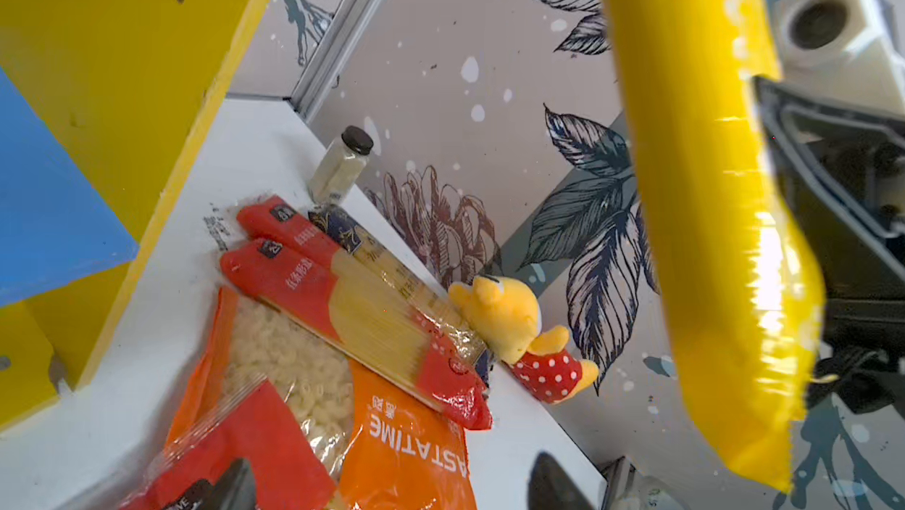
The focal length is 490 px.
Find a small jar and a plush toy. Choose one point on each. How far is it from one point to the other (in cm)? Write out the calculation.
Small jar: at (340, 163), depth ~ 64.2 cm
Plush toy: at (517, 327), depth ~ 60.4 cm
Gap across the image ~ 29.4 cm
Depth gap = 64.2 - 60.4 = 3.8 cm
Total distance = sqrt(gap across the image**2 + depth gap**2) = sqrt(29.4**2 + 3.8**2) = 29.6 cm
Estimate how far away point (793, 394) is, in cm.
13.1
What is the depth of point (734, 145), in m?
0.137
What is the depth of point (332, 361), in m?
0.432
